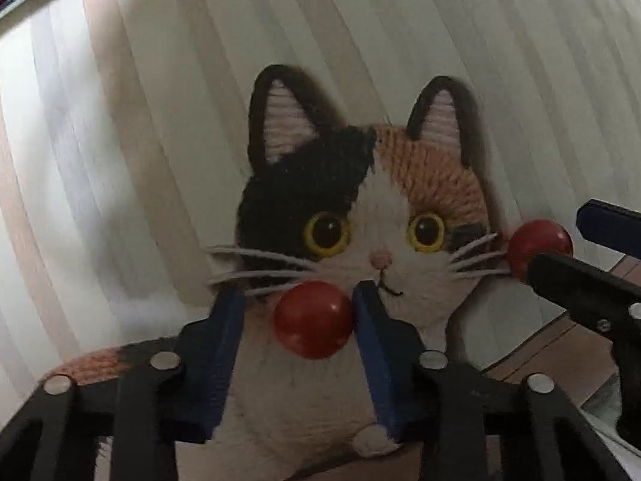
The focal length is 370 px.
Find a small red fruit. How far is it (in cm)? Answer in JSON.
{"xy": [314, 313], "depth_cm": 12.9}
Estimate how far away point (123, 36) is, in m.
0.15
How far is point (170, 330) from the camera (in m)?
0.14
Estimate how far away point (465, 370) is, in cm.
7.2
